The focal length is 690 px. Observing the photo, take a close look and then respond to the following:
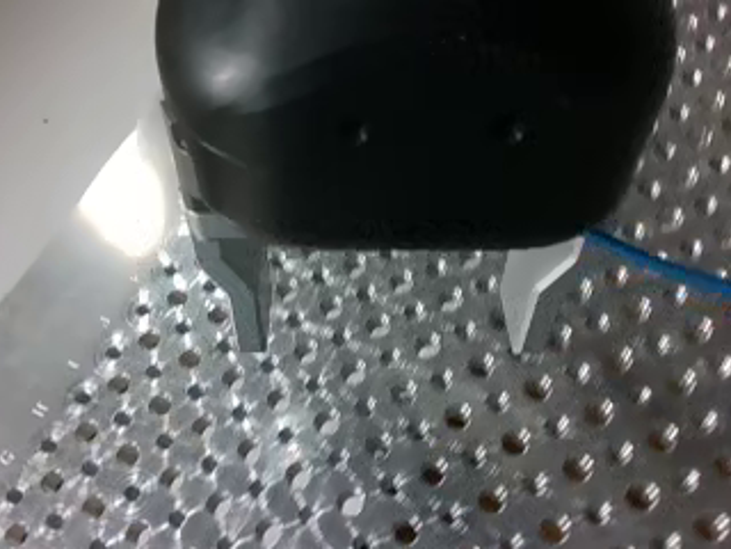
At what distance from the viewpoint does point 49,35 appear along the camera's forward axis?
4.951ft

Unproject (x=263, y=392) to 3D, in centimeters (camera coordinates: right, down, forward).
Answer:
(-3.7, 4.3, 24.9)

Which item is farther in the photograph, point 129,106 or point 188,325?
point 129,106

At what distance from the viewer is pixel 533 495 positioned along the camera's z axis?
0.717 ft

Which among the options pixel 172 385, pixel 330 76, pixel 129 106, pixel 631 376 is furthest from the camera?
pixel 129 106

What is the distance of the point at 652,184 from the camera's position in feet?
0.885

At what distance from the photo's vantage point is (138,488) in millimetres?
237

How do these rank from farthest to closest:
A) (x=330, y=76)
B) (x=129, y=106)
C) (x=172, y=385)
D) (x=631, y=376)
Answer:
(x=129, y=106) > (x=172, y=385) > (x=631, y=376) > (x=330, y=76)

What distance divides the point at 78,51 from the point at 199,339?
55.60 inches

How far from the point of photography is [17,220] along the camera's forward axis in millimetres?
1238

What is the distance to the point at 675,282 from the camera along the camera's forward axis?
248mm

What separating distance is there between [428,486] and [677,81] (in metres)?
0.194

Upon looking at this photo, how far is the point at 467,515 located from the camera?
8.58 inches

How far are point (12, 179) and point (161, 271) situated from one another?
118.3cm

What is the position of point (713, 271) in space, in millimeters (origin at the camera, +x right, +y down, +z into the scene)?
(121, -1, 248)

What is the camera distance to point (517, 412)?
23.2 centimetres

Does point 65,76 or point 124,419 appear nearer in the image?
point 124,419

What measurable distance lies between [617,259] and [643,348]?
0.116 feet

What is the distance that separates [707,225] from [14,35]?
1638mm

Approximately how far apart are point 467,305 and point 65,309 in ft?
0.529

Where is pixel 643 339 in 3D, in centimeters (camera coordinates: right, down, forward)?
(9.4, 2.2, 23.9)

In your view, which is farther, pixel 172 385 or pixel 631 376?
pixel 172 385

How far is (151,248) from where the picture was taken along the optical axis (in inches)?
11.37
